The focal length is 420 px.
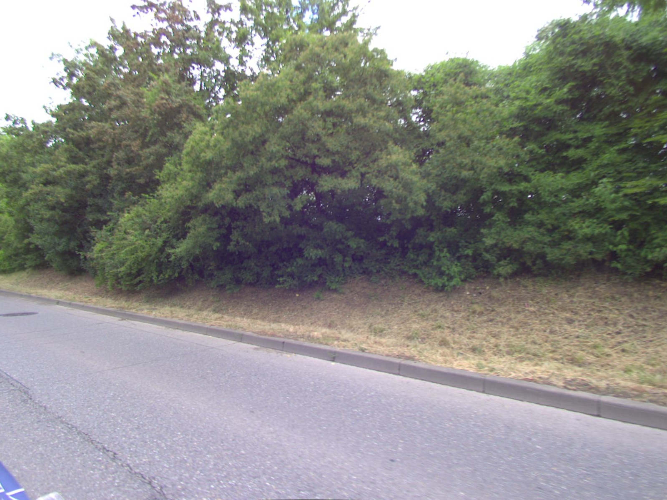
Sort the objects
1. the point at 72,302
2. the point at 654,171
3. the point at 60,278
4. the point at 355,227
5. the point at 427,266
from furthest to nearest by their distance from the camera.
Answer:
1. the point at 60,278
2. the point at 72,302
3. the point at 355,227
4. the point at 427,266
5. the point at 654,171

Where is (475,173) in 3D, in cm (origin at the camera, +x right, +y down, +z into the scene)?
(243, -127, 729)

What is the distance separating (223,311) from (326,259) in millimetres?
2703

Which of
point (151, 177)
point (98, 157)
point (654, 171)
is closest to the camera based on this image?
point (654, 171)

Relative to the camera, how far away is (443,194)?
7159mm

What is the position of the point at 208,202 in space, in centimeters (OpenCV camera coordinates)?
(-264, -98, 863)

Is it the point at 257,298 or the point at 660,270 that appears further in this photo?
the point at 257,298

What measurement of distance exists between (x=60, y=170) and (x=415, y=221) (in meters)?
15.7

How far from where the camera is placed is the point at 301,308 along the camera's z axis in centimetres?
869

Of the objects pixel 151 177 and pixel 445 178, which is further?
pixel 151 177

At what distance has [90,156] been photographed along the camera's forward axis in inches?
629

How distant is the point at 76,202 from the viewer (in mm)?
17201

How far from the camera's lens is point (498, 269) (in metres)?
7.30

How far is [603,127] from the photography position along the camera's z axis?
21.9 feet

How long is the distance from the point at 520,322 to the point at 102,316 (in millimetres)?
9307

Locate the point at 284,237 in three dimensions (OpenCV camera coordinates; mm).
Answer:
(-1092, -270, 9100)

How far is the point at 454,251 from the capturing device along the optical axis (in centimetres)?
793

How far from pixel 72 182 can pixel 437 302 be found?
49.8 feet

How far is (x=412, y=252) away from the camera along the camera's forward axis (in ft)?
29.7

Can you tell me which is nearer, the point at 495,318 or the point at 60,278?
the point at 495,318

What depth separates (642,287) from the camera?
6113 millimetres

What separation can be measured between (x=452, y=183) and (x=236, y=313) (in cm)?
536

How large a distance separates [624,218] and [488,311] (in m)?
2.36
